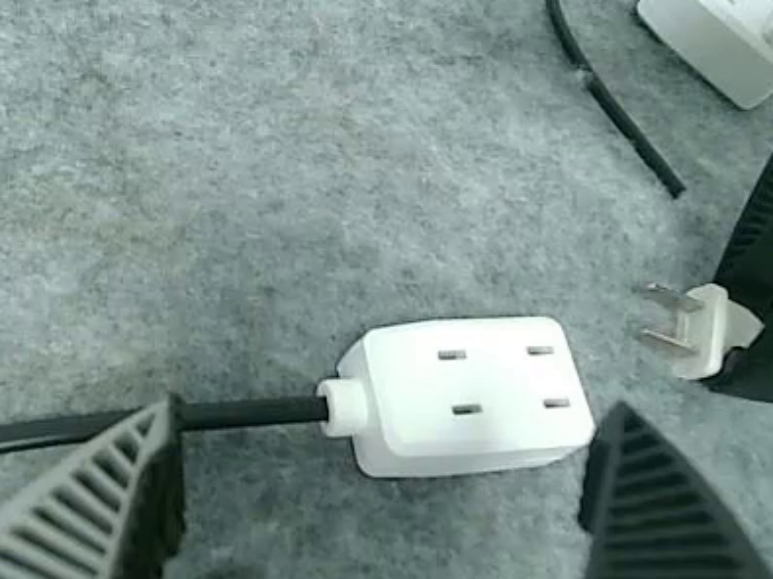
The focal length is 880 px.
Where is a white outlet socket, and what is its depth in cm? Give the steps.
Pixel: (458, 398)
Edge pixels: (329, 409), (582, 384)
Span in the image = sqrt((582 - 329)**2 + (409 - 384)**2) = 254 px
Real span ~ 5.5 cm
Distance = focal length * real span / span in the image = 880 * 5.5 / 254 = 19.1 cm
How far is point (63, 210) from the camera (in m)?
0.195
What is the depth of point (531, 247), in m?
0.226
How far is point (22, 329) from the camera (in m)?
0.180
